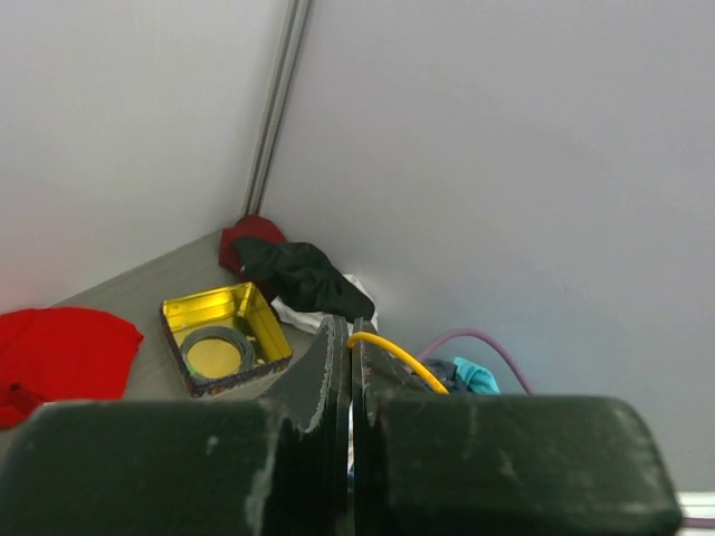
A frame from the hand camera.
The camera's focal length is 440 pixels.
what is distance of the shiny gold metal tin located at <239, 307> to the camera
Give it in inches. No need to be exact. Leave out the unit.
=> 32
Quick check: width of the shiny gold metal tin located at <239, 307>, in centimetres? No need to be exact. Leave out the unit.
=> 18
